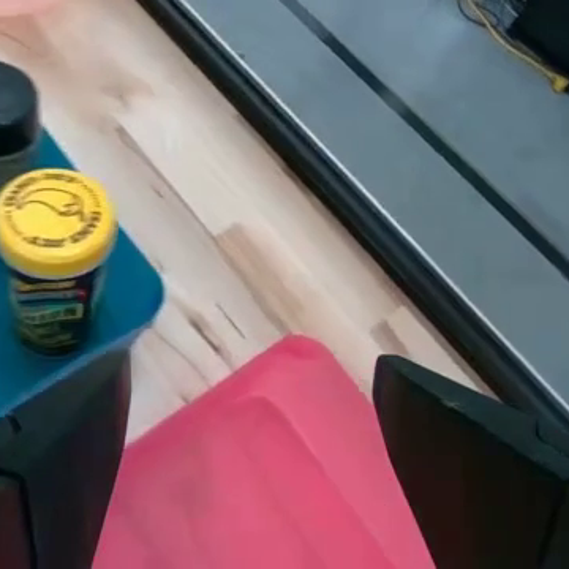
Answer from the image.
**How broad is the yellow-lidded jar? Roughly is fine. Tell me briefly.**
It measures about 43 mm.

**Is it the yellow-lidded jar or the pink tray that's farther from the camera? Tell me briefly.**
My answer is the pink tray.

